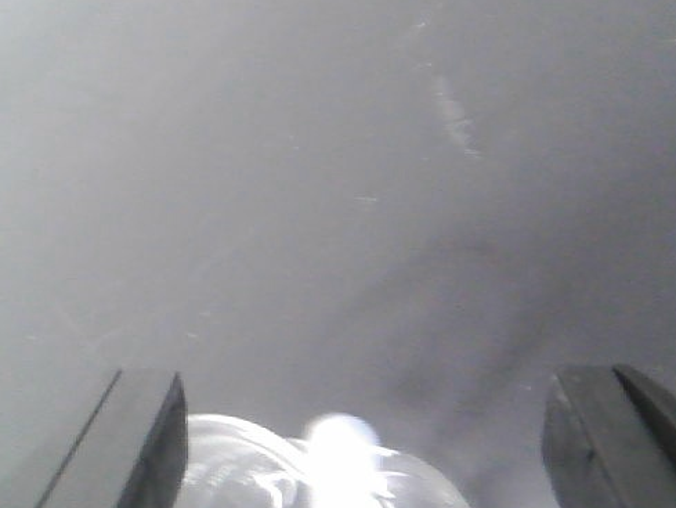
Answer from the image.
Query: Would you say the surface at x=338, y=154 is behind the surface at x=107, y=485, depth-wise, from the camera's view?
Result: Yes
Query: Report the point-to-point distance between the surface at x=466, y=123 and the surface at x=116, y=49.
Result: 7.9 inches
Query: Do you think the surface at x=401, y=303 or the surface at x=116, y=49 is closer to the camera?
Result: The surface at x=401, y=303
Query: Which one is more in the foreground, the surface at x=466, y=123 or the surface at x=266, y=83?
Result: The surface at x=466, y=123
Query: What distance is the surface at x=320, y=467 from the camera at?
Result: 8.9 inches
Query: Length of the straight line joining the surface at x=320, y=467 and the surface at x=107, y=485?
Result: 6.0 inches
